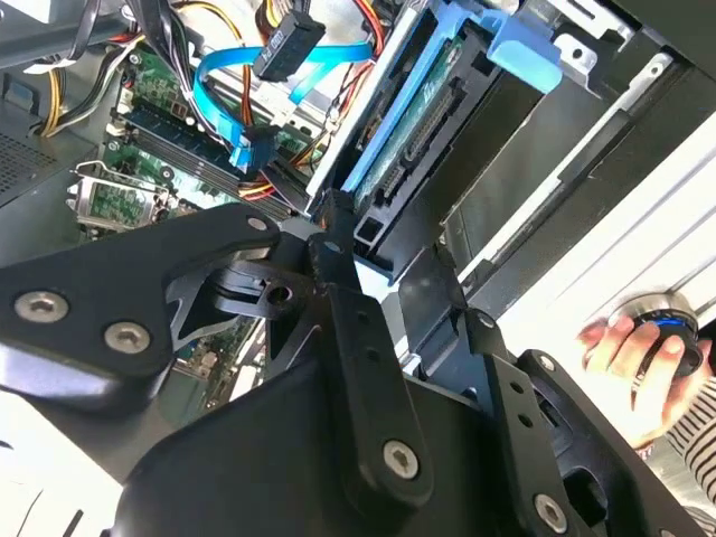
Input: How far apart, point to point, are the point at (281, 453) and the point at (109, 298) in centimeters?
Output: Measured point to point, the point at (281, 453) and the point at (109, 298) are 4 centimetres apart.
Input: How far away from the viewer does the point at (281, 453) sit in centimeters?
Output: The camera is separated from the point at (281, 453) by 6 centimetres.
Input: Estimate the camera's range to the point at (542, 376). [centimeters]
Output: In this image, the depth of the point at (542, 376) is roughly 11 centimetres.
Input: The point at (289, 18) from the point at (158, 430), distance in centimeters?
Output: The straight-line distance between the point at (289, 18) and the point at (158, 430) is 12 centimetres.
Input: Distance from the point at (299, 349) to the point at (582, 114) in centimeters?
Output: The actual distance between the point at (582, 114) and the point at (299, 349) is close to 18 centimetres.
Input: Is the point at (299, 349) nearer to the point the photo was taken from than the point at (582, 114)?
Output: yes
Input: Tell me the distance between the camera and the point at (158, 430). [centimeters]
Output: The depth of the point at (158, 430) is 7 centimetres.
